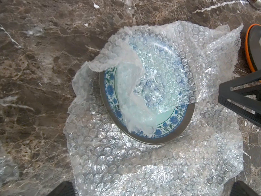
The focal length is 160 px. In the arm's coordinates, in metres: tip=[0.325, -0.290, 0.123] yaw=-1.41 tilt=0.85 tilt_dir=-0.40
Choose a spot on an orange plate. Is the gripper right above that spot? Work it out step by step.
Orange plate: at (249, 52)
Going straight down, the gripper lands at: (103, 165)
Offset right in the image ≈ 0.306 m
Offset up in the image ≈ 0.205 m
Image right, in the arm's axes = (cos(yaw), sin(yaw)) = (cos(-1.41), sin(-1.41)) = (0.160, -0.987)
Image up, in the arm's axes = (-sin(yaw), cos(yaw)) = (0.987, 0.160)
Move = offset right × image right + offset up × image up = 0.306 × (0.160, -0.987) + 0.205 × (0.987, 0.160) = (0.251, -0.269) m
Goal = tip + move = (0.325, -0.290) + (0.251, -0.269) = (0.576, -0.559) m
Length of the move = √(0.251² + (-0.269)²) = 0.368 m
Lined up (within 0.02 m)? 0.368 ≥ 0.02, so no
